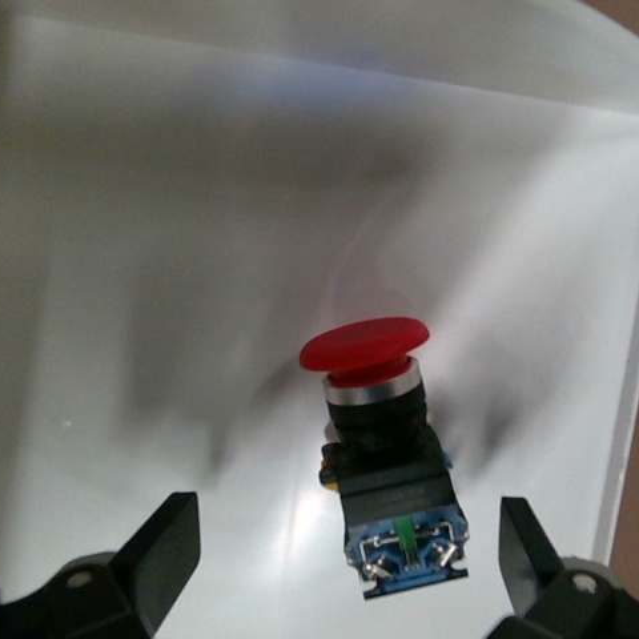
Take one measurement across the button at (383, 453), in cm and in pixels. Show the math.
Actual size ~ 8.1 cm
Edges: (356, 322), (411, 588)
Apparent size = sqrt((411 - 356)**2 + (588 - 322)**2) = 272 px
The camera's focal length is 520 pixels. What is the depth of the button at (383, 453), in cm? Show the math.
Distance = focal length * actual size / apparent size = 520 * 8.1 / 272 = 15.5 cm
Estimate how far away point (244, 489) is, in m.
0.17
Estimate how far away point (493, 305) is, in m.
0.17
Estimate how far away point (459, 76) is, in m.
0.16
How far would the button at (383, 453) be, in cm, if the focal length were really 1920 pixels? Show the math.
Distance = focal length * actual size / apparent size = 1920 * 8.1 / 272 = 57.2 cm
